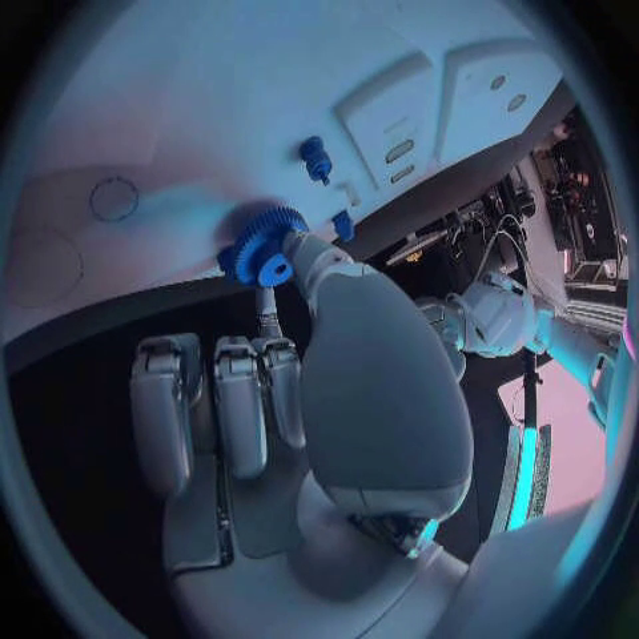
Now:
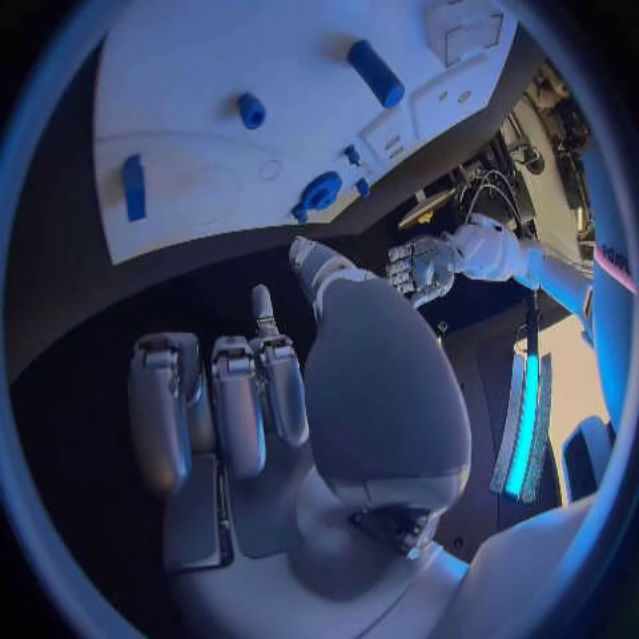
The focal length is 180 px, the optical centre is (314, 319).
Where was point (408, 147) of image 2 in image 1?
[420, 168]
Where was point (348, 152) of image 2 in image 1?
[307, 151]
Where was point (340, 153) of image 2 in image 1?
[292, 153]
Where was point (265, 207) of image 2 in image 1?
[156, 261]
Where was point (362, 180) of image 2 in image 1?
[344, 214]
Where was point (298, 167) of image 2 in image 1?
[187, 185]
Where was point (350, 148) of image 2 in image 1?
[314, 144]
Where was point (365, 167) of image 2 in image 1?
[348, 191]
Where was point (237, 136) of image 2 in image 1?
out of view
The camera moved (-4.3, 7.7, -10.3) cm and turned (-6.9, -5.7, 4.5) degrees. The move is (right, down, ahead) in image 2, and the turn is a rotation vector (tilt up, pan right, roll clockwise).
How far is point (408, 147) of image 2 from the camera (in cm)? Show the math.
Match in image 1: (420, 168)
Lens distortion: too large to triangulate
Depth by eye ~ 21.0 cm
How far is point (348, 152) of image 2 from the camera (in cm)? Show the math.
Match in image 1: (307, 151)
Lens distortion: too large to triangulate
Depth by eye ~ 17.6 cm
